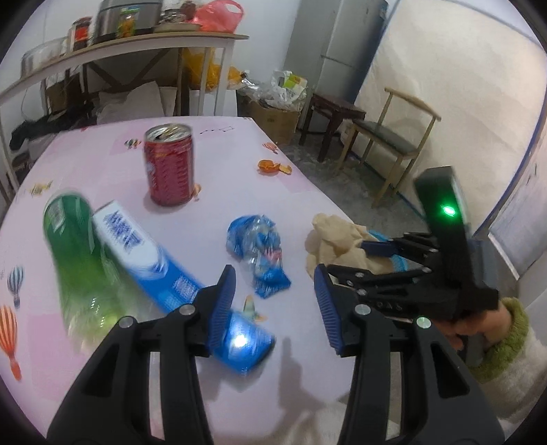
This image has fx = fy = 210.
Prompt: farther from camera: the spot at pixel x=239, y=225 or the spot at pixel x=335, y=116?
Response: Looks like the spot at pixel x=335, y=116.

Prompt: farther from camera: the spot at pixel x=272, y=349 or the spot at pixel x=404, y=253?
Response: Looks like the spot at pixel x=404, y=253.

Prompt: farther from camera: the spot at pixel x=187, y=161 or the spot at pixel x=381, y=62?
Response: Looks like the spot at pixel x=381, y=62.

